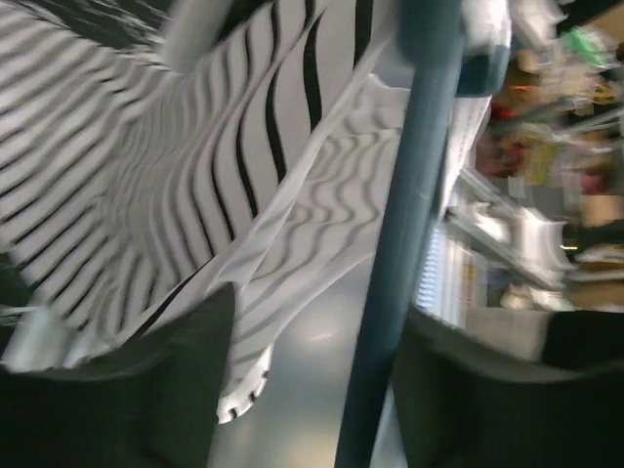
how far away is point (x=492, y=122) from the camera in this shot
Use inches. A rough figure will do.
That's 78 inches.
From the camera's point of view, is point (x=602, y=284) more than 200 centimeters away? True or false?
True.
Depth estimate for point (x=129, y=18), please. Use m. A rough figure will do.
About 0.43 meters from the camera.
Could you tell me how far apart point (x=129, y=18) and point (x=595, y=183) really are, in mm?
Roughly 4076 millimeters in a straight line.
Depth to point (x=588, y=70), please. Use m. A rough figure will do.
The depth is 2.36 meters.
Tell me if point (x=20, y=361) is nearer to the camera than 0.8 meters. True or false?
True.
